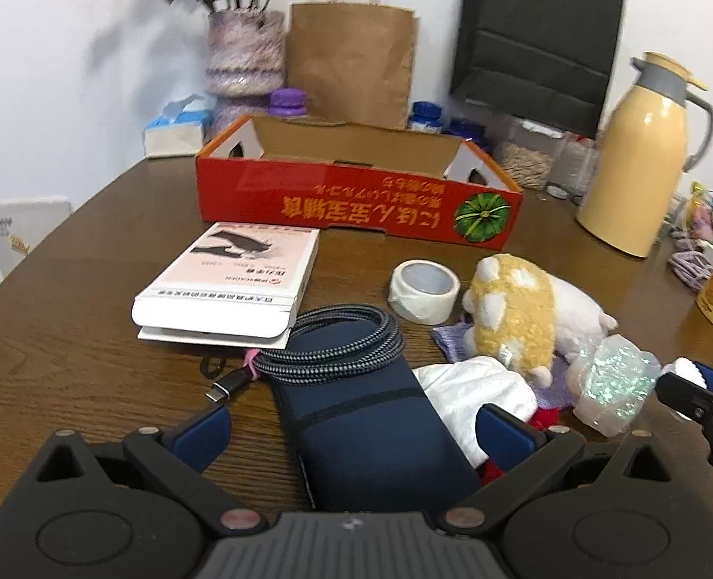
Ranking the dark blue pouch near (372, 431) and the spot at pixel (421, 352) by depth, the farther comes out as the spot at pixel (421, 352).
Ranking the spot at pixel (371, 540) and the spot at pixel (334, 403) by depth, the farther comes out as the spot at pixel (334, 403).
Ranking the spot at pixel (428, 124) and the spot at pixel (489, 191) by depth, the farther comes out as the spot at pixel (428, 124).
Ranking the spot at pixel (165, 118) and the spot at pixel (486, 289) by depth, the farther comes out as the spot at pixel (165, 118).
